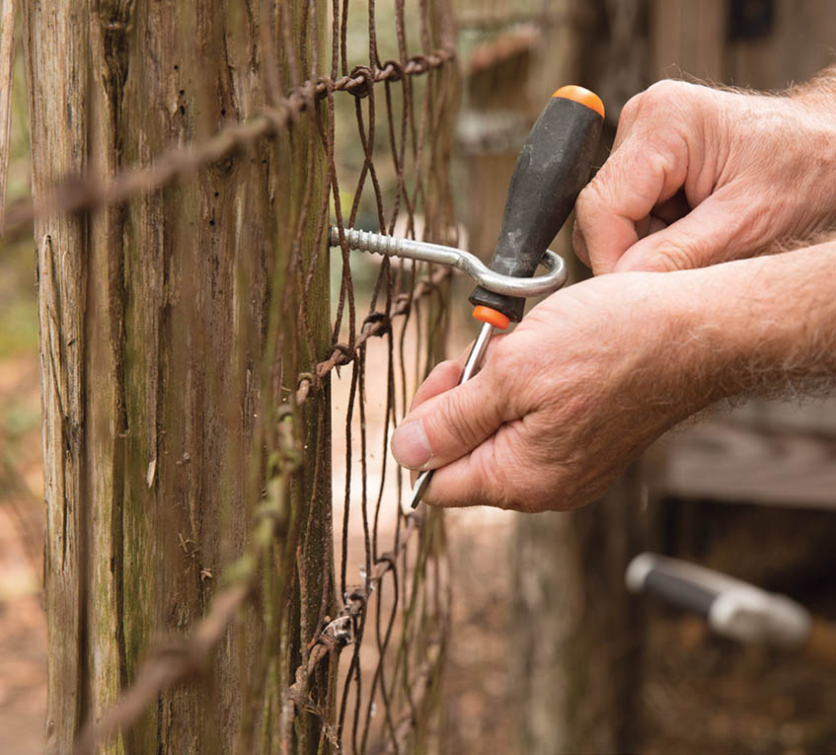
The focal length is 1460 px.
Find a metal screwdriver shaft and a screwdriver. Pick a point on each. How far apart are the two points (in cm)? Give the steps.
Metal screwdriver shaft: pixel (463, 378), depth: about 63.7 cm
Screwdriver: pixel (535, 212), depth: about 63.4 cm
Gap across the image: about 7.9 cm
Depth gap = 63.7 - 63.4 = 0.3 cm
Distance = sqrt(gap across the image^2 + depth gap^2) = sqrt(7.9^2 + 0.3^2) = 7.9 cm
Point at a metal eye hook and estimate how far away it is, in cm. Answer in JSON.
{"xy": [457, 263], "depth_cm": 63.1}
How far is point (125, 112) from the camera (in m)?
0.514
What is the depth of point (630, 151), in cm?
66.2
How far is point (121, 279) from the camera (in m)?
0.520
